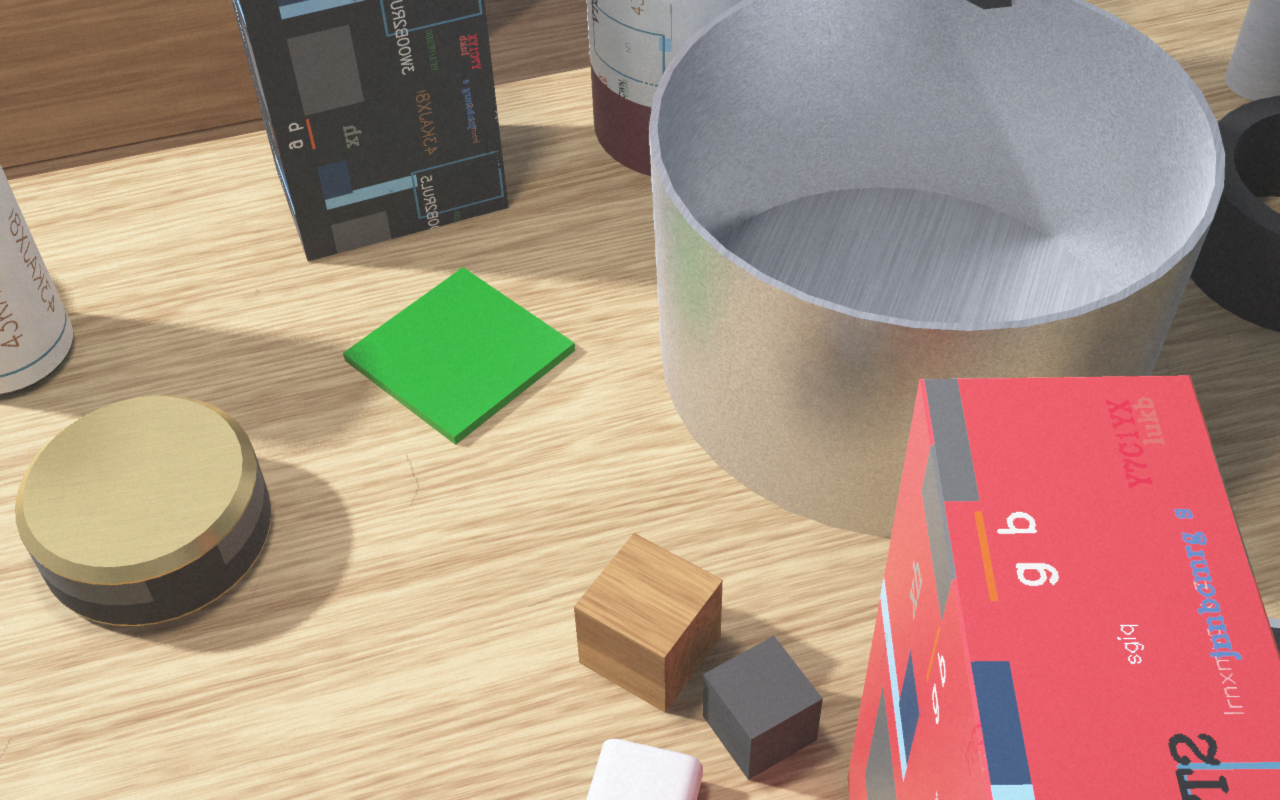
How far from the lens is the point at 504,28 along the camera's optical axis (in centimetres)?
212.9

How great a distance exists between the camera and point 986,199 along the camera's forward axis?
2.176 feet

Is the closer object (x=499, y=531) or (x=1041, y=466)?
(x=1041, y=466)

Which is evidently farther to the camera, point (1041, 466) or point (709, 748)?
point (709, 748)

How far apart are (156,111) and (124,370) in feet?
4.733

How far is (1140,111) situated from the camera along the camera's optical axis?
1.882ft

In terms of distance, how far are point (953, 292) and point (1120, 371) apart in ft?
0.424

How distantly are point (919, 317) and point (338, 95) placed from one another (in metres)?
0.253

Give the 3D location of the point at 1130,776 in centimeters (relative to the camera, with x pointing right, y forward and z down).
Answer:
(9.0, 27.6, 6.9)

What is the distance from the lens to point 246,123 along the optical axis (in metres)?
2.002

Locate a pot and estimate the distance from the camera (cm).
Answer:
(910,221), 66.0 cm

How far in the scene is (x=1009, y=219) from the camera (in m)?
0.659

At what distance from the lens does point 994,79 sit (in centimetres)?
62.0

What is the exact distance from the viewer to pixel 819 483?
54.1cm

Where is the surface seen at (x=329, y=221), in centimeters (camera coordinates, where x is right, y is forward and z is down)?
(-13.3, 64.4, -7.7)

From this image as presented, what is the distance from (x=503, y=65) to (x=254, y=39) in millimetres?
1540

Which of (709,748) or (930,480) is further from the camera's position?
(709,748)

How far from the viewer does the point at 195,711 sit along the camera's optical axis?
51.3 centimetres

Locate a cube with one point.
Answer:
(649, 621)
